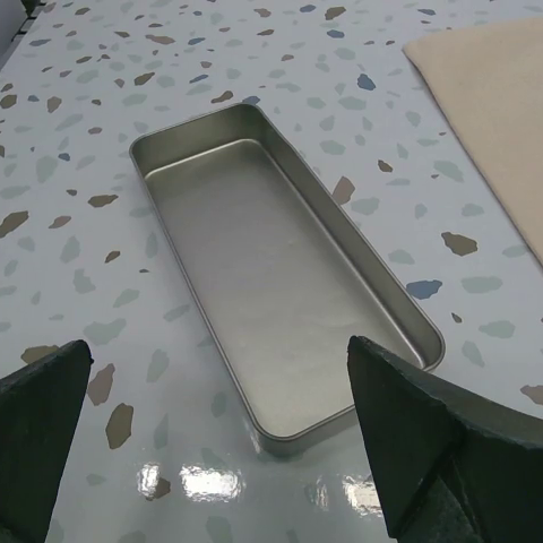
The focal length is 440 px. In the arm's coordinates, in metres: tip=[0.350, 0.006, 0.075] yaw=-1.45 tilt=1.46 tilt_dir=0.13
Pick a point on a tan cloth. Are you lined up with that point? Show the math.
Tan cloth: pixel (515, 85)
Where the gripper would land if it went straight down: (240, 411)
Offset right in the picture ≈ 0.199 m
Offset up in the picture ≈ 0.227 m
Picture right, in the arm's axes = (cos(yaw), sin(yaw)) = (cos(-1.45), sin(-1.45)) = (0.121, -0.993)
Picture up, in the arm's axes = (-sin(yaw), cos(yaw)) = (0.993, 0.121)
Move = offset right × picture right + offset up × picture up = 0.199 × (0.121, -0.993) + 0.227 × (0.993, 0.121) = (0.249, -0.170) m
Goal = tip + move = (0.350, 0.006) + (0.249, -0.170) = (0.599, -0.164) m
Length of the move = √(0.249² + (-0.170)²) = 0.301 m
Lined up (within 0.02 m)? 0.301 ≥ 0.02, so no
